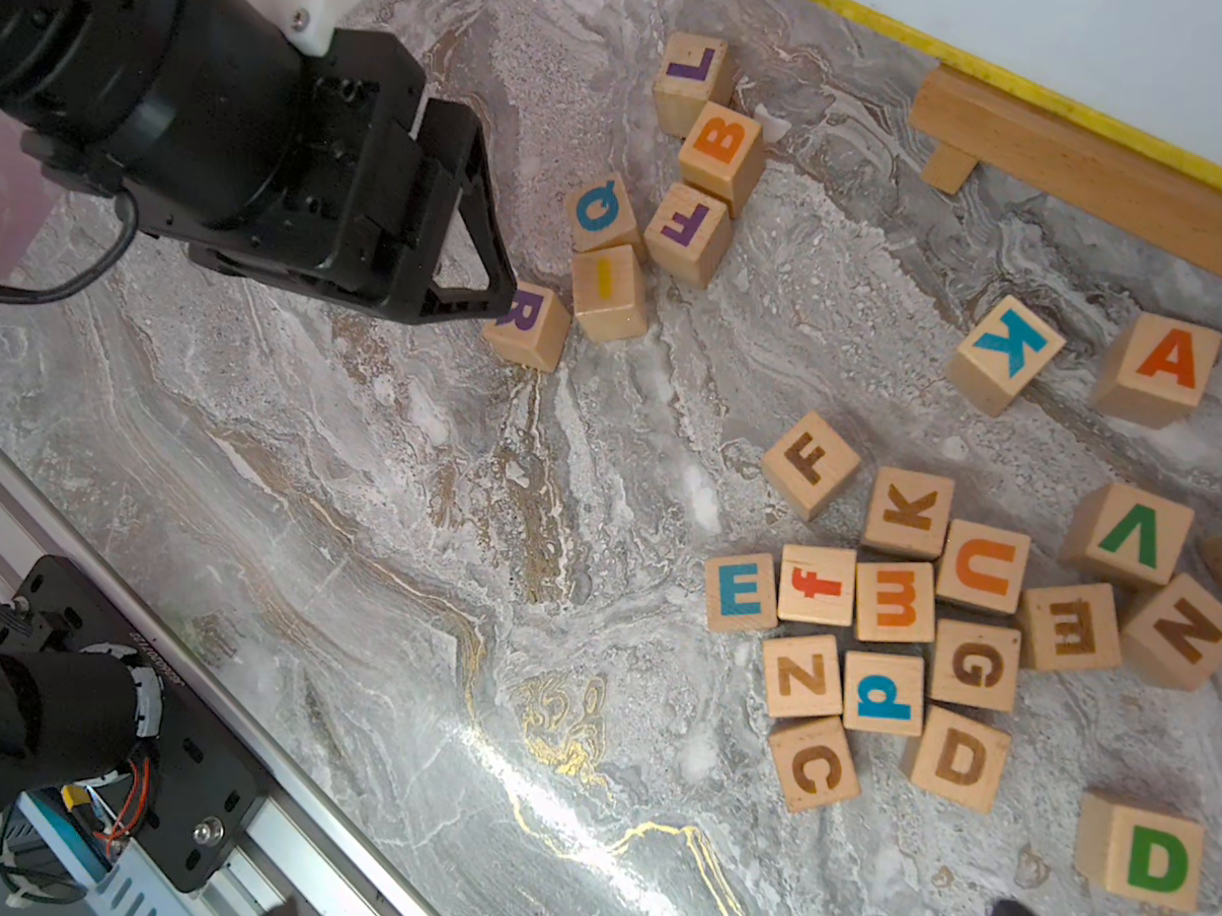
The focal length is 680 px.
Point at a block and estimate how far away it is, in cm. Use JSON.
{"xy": [1136, 855], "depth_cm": 24.5}
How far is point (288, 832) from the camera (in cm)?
35.3
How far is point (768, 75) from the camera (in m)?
0.345
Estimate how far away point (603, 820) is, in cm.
31.8
